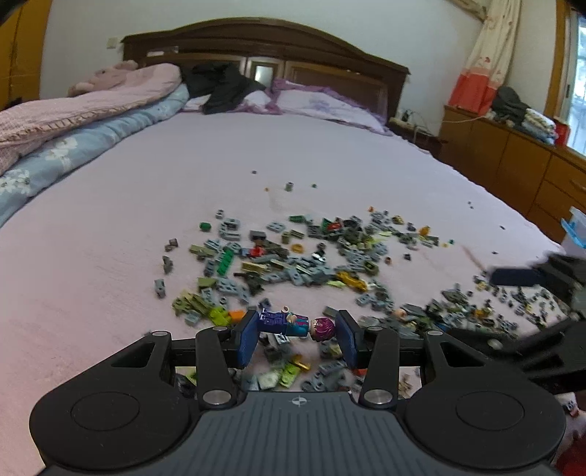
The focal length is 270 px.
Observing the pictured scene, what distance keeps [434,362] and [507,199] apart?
1.857 m

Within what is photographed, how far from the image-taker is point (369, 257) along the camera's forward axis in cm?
28.5

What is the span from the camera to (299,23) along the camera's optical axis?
56.76 inches

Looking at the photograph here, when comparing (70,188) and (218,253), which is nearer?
(218,253)

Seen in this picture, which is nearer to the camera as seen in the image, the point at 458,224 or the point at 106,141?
the point at 458,224

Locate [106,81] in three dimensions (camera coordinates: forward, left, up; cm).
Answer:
(110.2, 117.9, 102.1)

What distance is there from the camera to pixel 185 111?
1167 millimetres

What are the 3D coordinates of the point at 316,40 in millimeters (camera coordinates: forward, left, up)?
(1502, -110, 1460)

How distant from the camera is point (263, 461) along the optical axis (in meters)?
0.044

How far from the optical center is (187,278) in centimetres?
21.5

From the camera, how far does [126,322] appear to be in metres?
0.164

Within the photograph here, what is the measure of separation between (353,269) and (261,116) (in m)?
1.068

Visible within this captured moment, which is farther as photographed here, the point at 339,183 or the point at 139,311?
the point at 339,183

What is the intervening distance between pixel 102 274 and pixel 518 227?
85.8 centimetres

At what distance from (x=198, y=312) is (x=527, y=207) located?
1790mm

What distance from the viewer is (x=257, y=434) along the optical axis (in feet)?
0.165

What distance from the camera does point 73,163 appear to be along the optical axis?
40.1 centimetres
